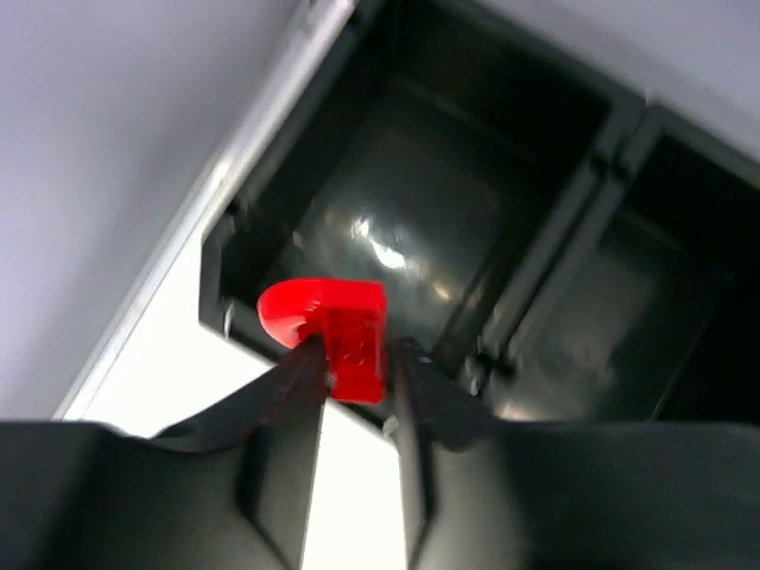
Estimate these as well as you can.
What's the horizontal offset of the small red brick located at (327, 318) from the tool tip in this view? Tell me briefly.
Answer:
Measured left/right from the fingertips, the small red brick located at (327, 318) sits 8 millimeters left.
